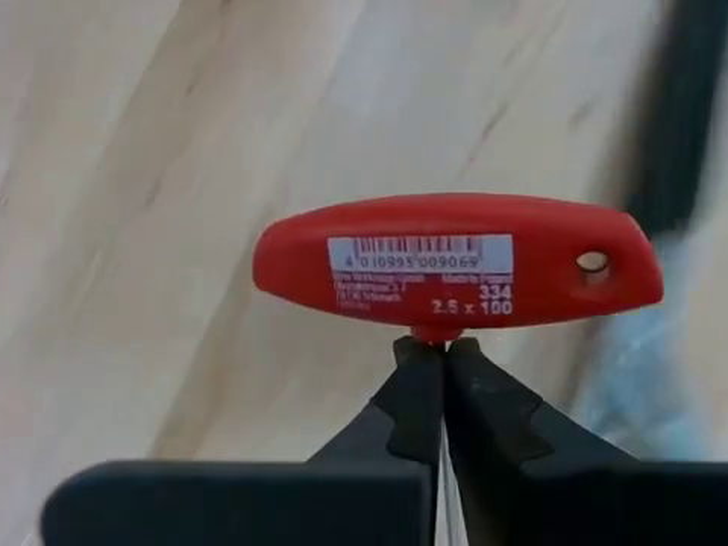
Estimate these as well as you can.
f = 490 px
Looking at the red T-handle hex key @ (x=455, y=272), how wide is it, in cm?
2.5
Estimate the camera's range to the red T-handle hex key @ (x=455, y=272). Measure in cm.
8.5
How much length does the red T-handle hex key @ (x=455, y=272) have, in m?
0.074
